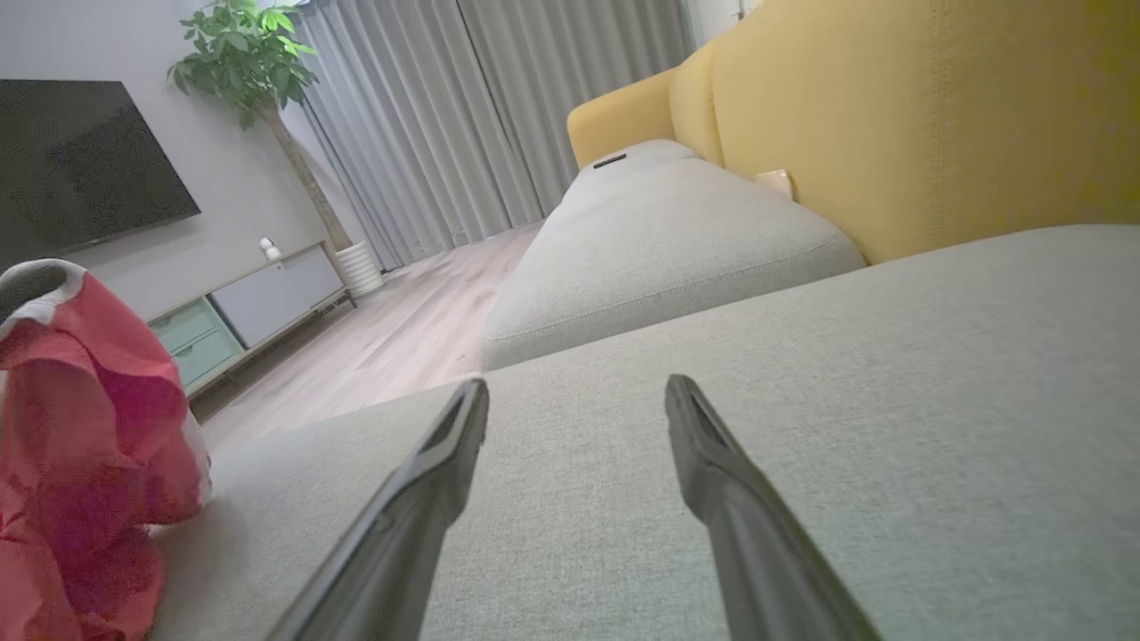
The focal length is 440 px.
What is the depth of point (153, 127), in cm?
231.5
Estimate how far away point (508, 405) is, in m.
0.357
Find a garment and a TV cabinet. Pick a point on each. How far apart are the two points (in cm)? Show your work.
Garment: pixel (80, 426), depth ≈ 21.7 cm
TV cabinet: pixel (257, 298), depth ≈ 232.5 cm
Offset across the image ≈ 146.5 cm
Depth offset = 232.5 − 21.7 = 210.8 cm
Distance = √(offset across the image² + depth offset²) = √(146.5² + 210.8²) = 256.7 cm
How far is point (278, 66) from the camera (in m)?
2.719
